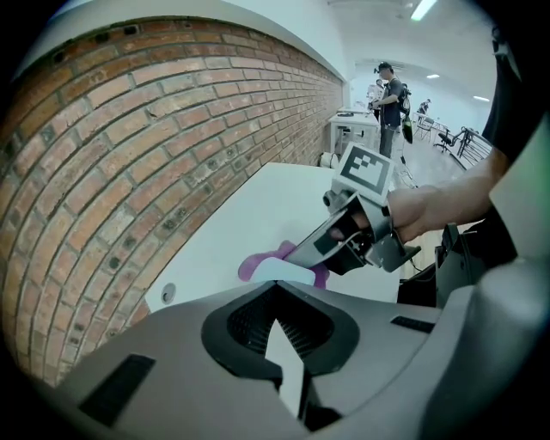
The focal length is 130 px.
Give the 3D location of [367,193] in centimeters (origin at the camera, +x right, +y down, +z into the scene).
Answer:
(10.1, -2.7, 12.1)

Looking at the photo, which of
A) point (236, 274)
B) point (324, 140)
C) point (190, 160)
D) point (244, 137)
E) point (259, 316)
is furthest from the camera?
point (324, 140)

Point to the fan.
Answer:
(280, 273)

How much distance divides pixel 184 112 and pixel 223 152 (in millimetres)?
197

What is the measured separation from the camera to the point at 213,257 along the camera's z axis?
0.35 m

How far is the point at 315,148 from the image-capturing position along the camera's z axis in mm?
1318

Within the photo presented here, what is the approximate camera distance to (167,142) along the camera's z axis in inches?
10.88

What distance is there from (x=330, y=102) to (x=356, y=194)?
236.2cm

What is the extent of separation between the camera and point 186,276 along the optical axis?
32.5 cm

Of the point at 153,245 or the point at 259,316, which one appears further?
the point at 153,245

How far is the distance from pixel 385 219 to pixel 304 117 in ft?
3.93

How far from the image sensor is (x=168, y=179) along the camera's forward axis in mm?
313

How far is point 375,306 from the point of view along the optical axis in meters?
0.05

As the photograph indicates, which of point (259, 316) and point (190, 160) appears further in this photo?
point (190, 160)

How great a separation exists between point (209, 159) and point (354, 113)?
7.587 ft

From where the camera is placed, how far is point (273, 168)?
2.075ft

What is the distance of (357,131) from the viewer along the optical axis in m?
2.89

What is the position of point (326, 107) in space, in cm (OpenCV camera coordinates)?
(74.6, -153.4, 139.5)
